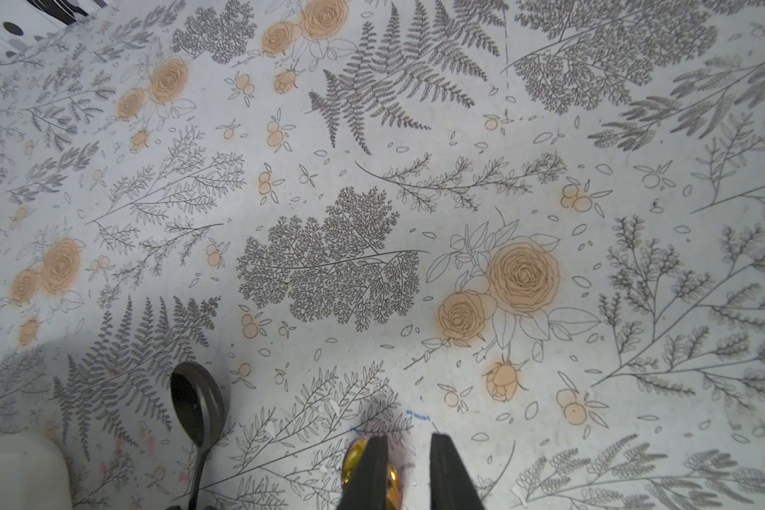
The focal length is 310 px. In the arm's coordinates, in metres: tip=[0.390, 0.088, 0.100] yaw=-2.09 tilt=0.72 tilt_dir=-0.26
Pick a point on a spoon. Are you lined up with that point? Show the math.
Spoon: at (196, 397)
Where the gripper would land if it went straight down: (442, 407)
Offset right in the picture ≈ -0.150 m
Offset up in the picture ≈ 0.002 m
Picture right, in the arm's axes = (cos(yaw), sin(yaw)) = (cos(-2.09), sin(-2.09)) = (-0.496, -0.868)
Picture up, in the arm's axes = (-sin(yaw), cos(yaw)) = (0.868, -0.496)
Move = offset right × picture right + offset up × picture up = -0.150 × (-0.496, -0.868) + 0.002 × (0.868, -0.496) = (0.076, 0.129) m
New position = tip + move = (0.390, 0.088) + (0.076, 0.129) = (0.466, 0.217) m
Length of the move = √(0.076² + 0.129²) = 0.150 m
Lined up (within 0.02 m)? 0.150 ≥ 0.02, so no
